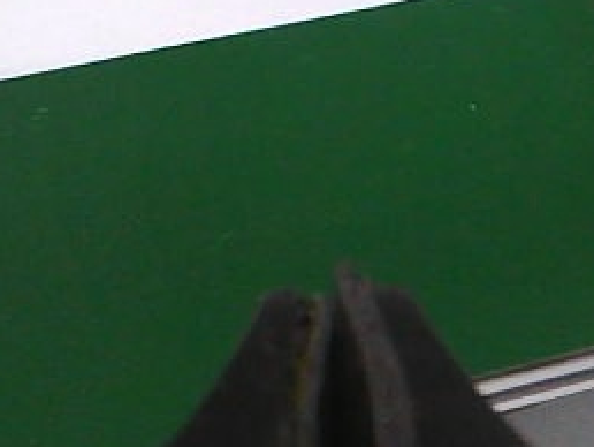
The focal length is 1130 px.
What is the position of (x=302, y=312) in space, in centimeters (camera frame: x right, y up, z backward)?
(0.1, -0.8, -10.6)

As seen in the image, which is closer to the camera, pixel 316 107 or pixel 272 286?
pixel 272 286

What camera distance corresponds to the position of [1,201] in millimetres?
350

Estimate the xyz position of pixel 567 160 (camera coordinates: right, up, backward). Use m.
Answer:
(0.084, 0.020, -0.350)

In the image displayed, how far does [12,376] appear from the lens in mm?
314

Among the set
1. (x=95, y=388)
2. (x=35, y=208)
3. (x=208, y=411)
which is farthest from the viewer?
(x=35, y=208)

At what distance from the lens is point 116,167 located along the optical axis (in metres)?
0.356

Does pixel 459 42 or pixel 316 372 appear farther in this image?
pixel 459 42

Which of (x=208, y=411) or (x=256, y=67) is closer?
(x=208, y=411)

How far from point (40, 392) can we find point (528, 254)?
14.2cm

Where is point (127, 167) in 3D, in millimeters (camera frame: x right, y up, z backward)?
(-53, 18, -356)

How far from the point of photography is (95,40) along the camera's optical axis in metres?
0.483

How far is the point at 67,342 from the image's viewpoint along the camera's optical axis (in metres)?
0.320

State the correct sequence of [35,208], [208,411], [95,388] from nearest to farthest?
[208,411] → [95,388] → [35,208]

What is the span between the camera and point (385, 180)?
0.349 meters

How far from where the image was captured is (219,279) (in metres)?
0.330

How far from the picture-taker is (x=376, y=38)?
385mm

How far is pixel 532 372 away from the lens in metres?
0.311

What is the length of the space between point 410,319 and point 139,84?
0.934 ft

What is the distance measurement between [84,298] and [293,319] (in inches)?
9.13

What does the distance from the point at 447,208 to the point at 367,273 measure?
3.4 centimetres

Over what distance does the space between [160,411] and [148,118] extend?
10.4 centimetres

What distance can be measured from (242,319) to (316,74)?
0.095 metres
